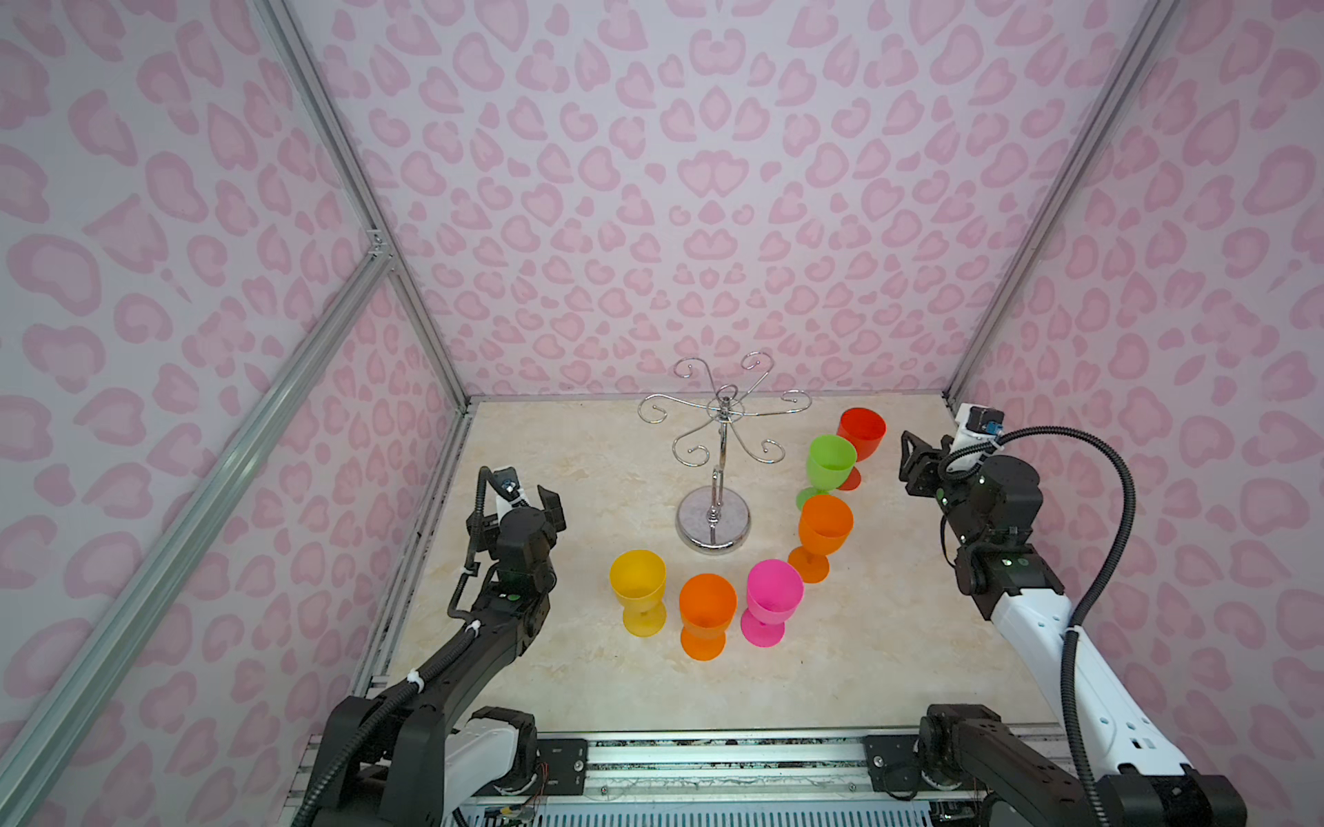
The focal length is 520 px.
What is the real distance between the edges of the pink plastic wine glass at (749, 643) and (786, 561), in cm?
18.9
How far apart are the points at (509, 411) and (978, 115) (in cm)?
105.9
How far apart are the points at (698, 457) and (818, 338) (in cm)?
58.5
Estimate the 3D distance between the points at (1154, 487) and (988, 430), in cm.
34.2
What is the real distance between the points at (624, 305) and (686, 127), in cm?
35.4
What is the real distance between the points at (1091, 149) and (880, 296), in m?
0.381
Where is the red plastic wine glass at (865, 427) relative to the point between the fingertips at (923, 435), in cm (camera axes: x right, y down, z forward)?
-2.3, -1.7, 17.9
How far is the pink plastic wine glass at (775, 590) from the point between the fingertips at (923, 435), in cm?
32.4
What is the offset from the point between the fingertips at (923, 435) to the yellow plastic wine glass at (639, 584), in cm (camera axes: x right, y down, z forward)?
-43.3, 23.9, 5.4
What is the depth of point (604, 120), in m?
0.826
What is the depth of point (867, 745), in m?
0.767
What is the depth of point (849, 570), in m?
0.947
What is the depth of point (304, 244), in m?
0.776
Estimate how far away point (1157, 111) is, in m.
0.734
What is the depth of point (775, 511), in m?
1.031
